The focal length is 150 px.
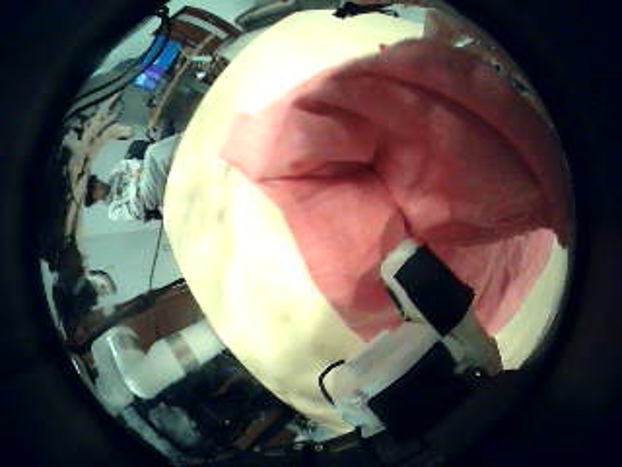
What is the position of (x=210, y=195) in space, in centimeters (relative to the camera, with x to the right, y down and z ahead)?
(-15.2, -5.4, 20.6)

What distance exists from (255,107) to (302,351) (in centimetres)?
33.1

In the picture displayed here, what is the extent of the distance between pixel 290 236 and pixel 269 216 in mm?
34

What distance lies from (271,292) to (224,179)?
167 mm

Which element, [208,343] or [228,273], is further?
[208,343]

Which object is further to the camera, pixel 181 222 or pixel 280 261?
pixel 181 222

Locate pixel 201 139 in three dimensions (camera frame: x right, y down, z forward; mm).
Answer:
(-209, -180, 222)

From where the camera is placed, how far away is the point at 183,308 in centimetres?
100.9

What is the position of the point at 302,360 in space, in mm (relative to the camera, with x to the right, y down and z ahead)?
(-5, 181, 158)

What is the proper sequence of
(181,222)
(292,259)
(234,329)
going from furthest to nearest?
1. (181,222)
2. (234,329)
3. (292,259)

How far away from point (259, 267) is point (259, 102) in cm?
22.1

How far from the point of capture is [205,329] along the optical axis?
0.252m

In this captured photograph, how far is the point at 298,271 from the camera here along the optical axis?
14.8 cm

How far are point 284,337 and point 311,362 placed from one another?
0.052m

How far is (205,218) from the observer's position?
21.7cm

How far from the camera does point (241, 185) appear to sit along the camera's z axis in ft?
0.567

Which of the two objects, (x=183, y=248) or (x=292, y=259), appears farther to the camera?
(x=183, y=248)

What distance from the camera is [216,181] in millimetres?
197

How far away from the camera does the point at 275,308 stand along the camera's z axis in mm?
166

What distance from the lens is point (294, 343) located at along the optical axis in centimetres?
16.0

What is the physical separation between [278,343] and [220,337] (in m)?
0.191

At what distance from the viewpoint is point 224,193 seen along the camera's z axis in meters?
0.189

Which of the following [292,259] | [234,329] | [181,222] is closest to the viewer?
[292,259]
